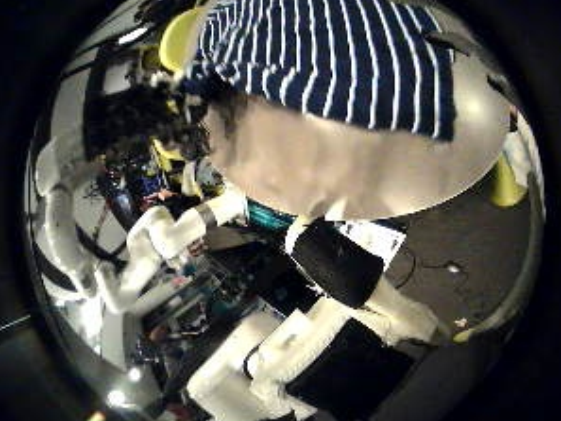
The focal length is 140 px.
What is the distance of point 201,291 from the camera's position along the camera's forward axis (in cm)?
400.4

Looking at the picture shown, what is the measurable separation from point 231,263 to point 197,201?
1.338 metres

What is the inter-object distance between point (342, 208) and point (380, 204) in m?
0.064

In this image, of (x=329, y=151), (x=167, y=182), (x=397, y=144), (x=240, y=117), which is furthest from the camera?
(x=167, y=182)

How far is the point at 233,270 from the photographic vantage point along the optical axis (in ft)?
1.221

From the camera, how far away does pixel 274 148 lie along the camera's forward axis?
0.266 m

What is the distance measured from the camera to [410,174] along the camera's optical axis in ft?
0.478

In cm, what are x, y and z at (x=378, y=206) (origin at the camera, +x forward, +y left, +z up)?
(19.4, -15.3, 0.5)

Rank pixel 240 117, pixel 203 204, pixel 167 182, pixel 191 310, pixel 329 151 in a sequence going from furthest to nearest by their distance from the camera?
1. pixel 191 310
2. pixel 167 182
3. pixel 203 204
4. pixel 240 117
5. pixel 329 151

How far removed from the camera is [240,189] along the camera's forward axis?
0.394 meters

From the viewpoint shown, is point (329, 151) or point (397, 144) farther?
point (329, 151)

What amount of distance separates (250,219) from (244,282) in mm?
265

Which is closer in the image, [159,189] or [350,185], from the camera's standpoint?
[350,185]

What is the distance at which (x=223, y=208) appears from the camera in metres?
0.461

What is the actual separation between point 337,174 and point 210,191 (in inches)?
68.00

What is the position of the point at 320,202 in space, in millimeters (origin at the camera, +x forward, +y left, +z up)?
(259, -74, 14)

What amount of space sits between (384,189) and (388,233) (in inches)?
4.81

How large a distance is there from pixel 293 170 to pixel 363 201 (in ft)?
0.445

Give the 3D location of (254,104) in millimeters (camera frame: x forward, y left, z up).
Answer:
(245, 55, 215)

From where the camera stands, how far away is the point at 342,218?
243mm

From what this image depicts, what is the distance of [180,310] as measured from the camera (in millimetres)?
3471

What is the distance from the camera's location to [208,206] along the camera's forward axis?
0.434 metres

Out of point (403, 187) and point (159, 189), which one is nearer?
point (403, 187)
